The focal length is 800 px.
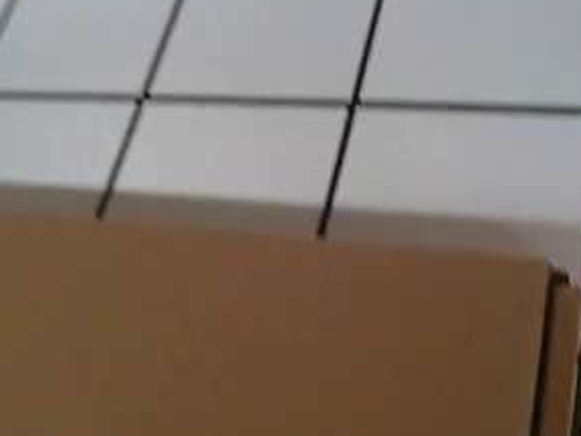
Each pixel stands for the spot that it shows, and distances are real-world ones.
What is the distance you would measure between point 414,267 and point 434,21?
14.0 cm

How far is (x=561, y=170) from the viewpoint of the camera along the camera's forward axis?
0.297 metres

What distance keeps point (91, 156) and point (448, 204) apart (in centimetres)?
16.1

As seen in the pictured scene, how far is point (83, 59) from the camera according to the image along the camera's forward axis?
39.5cm

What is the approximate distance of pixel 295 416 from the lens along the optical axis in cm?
20.3

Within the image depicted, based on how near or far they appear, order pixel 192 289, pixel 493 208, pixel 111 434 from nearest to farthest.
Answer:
pixel 111 434
pixel 192 289
pixel 493 208

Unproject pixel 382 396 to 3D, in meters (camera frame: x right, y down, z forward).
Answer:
(0.024, 0.047, 0.205)

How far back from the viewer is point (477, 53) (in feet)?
1.100

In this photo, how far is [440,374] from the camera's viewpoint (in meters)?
0.210

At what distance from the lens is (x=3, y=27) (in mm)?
424

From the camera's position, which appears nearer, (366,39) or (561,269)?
(561,269)

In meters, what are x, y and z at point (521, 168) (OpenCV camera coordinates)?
(0.086, -0.018, 0.301)

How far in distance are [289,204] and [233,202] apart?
24 mm

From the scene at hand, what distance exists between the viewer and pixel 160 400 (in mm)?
213

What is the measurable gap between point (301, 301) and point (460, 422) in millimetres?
67

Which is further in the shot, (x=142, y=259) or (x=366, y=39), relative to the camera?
(x=366, y=39)

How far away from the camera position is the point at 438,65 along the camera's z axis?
33.7cm

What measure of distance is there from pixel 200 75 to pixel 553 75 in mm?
152

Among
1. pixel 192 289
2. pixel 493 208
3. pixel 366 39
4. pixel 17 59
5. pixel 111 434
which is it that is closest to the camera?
pixel 111 434

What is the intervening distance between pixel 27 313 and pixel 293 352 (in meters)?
0.091

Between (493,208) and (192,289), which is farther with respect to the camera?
(493,208)

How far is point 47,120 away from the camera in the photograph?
1.246ft

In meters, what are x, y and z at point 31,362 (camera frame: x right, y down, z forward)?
(-0.077, 0.043, 0.233)
